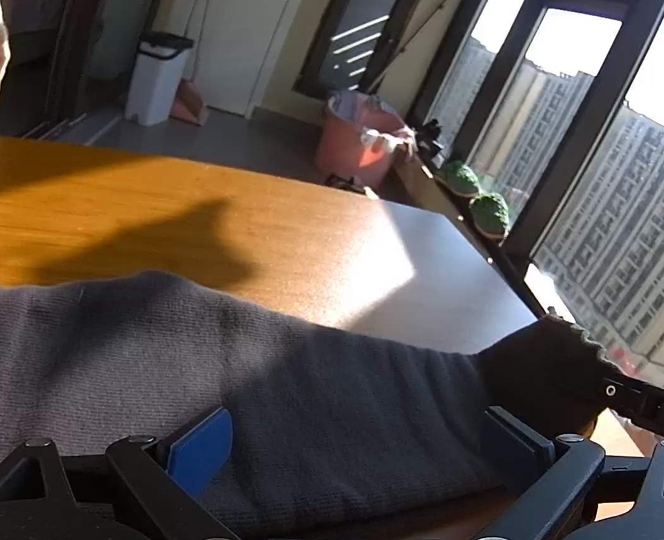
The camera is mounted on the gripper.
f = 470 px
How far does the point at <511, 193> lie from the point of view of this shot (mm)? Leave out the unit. 1680
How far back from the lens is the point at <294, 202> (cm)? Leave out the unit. 40.4
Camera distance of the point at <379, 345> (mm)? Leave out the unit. 241
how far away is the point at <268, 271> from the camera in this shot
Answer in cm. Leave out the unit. 30.4
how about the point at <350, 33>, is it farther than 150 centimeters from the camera yes
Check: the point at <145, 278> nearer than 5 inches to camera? no
